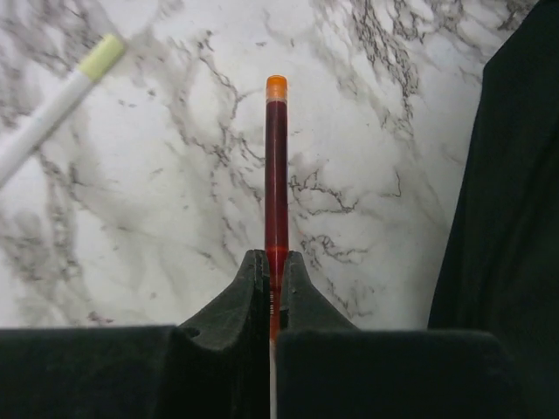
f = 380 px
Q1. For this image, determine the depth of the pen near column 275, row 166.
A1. The depth is 161mm.

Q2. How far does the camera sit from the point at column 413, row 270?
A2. Estimated at 195mm.

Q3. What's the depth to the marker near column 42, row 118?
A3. The depth is 243mm.

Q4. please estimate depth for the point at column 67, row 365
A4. It's about 32mm away.

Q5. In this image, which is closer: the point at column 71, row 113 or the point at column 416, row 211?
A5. The point at column 416, row 211, I think.

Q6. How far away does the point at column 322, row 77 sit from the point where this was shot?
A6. It's about 228mm away.

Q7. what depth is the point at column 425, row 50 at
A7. Around 224mm.

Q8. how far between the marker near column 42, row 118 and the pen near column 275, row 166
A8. Straight line: 174mm.

